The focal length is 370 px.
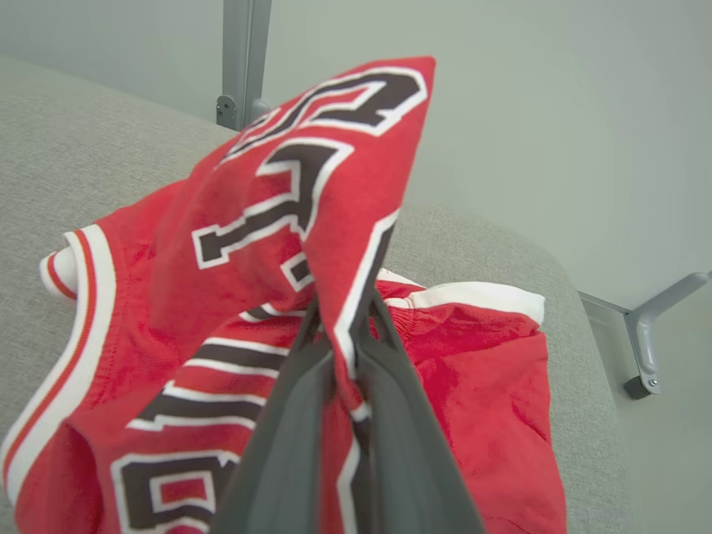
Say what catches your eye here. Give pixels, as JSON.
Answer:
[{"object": "garment", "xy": [192, 297]}]

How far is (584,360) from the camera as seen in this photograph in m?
0.329

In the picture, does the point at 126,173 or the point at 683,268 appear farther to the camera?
the point at 683,268

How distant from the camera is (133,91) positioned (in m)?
0.656

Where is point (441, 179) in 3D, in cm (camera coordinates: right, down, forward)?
(16.2, -16.8, 71.1)

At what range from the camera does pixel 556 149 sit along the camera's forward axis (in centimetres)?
63.2

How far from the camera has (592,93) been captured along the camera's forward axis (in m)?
0.560

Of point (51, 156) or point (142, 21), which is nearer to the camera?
point (51, 156)

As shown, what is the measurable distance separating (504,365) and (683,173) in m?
0.625

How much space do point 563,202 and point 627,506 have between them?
566mm

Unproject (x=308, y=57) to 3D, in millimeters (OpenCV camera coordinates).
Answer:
(-79, -342, 589)

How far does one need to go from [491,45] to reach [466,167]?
203 millimetres

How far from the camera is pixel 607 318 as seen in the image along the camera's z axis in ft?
2.927

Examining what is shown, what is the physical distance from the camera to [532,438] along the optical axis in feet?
0.761

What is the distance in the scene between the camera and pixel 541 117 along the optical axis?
59.8cm

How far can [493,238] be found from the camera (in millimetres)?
407

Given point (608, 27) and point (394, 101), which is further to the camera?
point (608, 27)

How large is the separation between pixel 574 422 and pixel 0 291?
396mm
